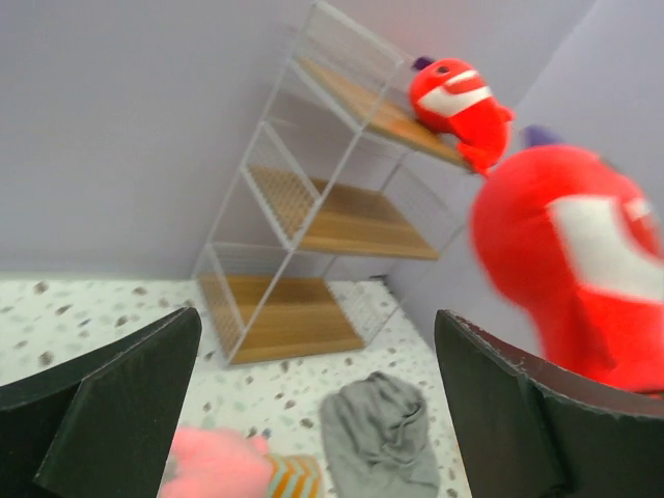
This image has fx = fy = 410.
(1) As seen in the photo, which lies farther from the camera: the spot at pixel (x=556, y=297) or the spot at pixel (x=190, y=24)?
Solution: Looking at the spot at pixel (x=556, y=297) and the spot at pixel (x=190, y=24), the one further back is the spot at pixel (x=190, y=24).
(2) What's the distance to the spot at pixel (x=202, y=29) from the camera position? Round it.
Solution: The estimated depth of the spot at pixel (x=202, y=29) from the camera is 47 centimetres.
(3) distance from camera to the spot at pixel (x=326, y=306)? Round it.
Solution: The range from the camera to the spot at pixel (x=326, y=306) is 83 centimetres.
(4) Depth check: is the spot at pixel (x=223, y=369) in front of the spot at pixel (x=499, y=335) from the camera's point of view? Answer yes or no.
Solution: yes
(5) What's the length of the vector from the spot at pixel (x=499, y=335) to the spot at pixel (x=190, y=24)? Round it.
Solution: A string stretched from the spot at pixel (x=499, y=335) to the spot at pixel (x=190, y=24) would measure 80 centimetres.
